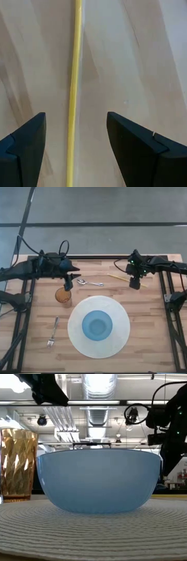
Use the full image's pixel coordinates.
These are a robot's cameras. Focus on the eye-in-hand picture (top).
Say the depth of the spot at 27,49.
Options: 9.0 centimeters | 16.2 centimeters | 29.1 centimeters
16.2 centimeters
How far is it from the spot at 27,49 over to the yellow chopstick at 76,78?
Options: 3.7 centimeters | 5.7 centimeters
5.7 centimeters
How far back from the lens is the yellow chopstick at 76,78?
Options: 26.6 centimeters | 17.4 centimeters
17.4 centimeters
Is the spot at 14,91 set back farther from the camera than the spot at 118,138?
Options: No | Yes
Yes
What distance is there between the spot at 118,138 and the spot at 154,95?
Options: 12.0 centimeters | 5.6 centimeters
12.0 centimeters
